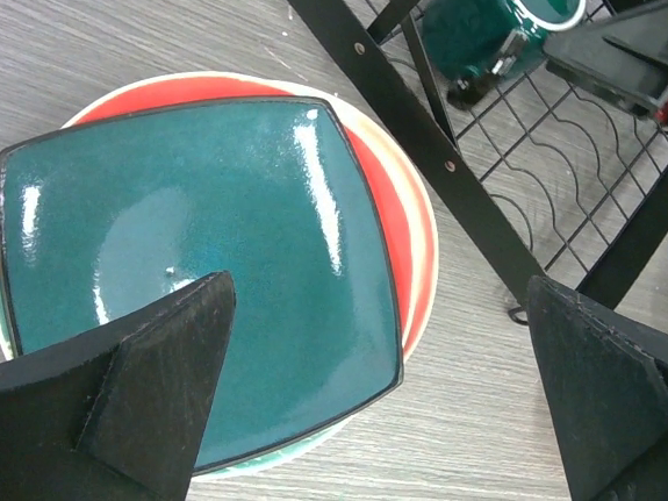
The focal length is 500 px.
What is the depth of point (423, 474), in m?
0.357
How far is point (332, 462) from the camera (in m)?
0.331
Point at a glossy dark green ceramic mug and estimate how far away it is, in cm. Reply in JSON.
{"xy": [512, 0], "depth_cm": 30.6}
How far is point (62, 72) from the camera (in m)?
0.298
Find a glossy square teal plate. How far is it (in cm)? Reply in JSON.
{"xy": [153, 198], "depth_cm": 25.6}
